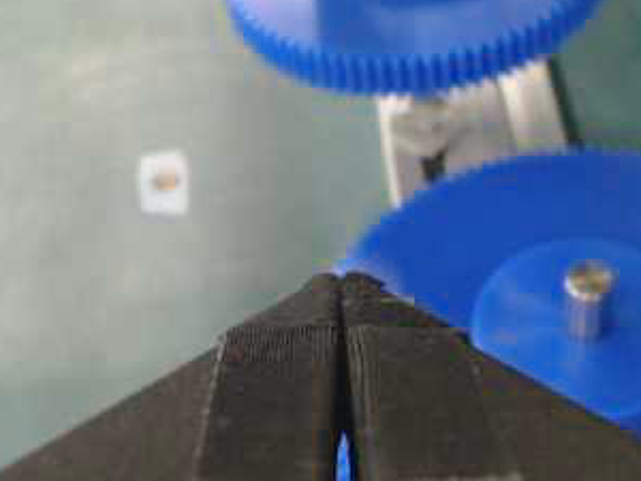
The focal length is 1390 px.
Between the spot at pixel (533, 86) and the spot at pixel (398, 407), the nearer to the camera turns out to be the spot at pixel (398, 407).
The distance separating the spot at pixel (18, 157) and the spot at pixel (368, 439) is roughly 433 millimeters.
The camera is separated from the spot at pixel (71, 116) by 532 millimeters.
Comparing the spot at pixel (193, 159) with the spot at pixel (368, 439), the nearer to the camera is the spot at pixel (368, 439).
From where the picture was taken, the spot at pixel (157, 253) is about 481 millimeters away.
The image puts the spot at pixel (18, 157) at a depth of 522 millimeters.
